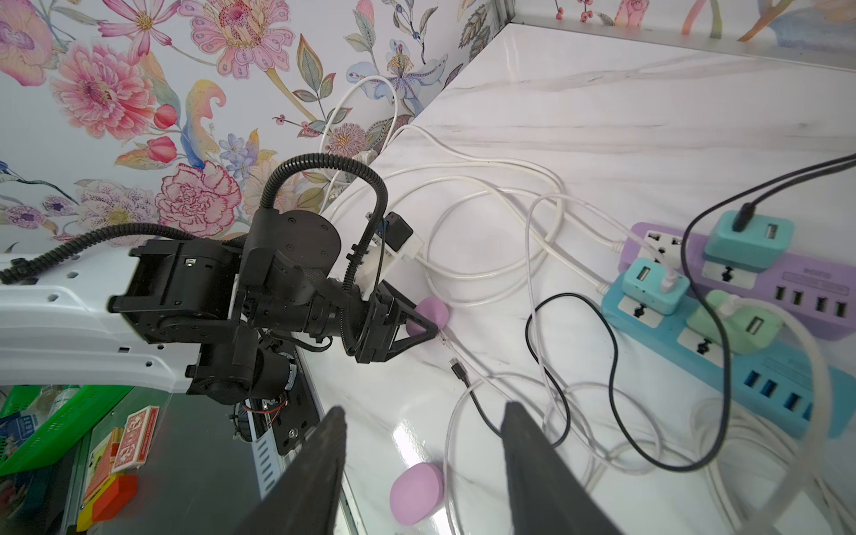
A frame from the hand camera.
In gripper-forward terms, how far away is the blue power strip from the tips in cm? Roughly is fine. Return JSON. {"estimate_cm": 11}
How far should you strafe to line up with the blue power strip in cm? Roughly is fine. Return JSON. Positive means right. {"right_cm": 27}
